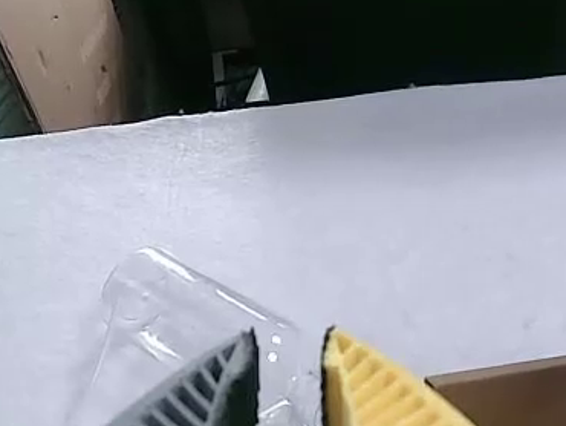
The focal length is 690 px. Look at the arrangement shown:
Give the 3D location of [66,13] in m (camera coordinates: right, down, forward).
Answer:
(-0.330, -0.305, 1.071)

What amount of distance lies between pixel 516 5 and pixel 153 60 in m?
1.032

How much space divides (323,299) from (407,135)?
0.143 metres

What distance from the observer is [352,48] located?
1.793 ft

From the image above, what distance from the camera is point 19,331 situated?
318mm

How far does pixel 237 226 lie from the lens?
35.8cm

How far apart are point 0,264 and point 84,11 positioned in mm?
867

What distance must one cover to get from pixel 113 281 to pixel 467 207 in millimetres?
179

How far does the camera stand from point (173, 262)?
341mm

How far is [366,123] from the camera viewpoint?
42.5cm

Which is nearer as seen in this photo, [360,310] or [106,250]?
[360,310]

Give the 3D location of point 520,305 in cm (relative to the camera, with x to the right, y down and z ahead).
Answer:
(10.0, 3.9, 28.7)

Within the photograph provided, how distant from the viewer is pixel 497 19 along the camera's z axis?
0.515 metres

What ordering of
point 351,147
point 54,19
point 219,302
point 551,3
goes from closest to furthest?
point 219,302, point 351,147, point 551,3, point 54,19

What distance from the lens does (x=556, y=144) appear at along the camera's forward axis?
38.0 cm

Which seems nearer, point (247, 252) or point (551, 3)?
point (247, 252)

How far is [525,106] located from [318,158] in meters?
0.133

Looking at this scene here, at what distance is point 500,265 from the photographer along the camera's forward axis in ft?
1.011

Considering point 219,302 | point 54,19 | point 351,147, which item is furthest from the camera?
point 54,19

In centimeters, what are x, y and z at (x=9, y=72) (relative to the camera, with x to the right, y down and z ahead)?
(-36.2, -18.6, 93.4)

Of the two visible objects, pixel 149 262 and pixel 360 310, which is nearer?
pixel 360 310

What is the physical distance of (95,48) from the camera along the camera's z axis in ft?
3.800

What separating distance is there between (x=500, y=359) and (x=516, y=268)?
54mm
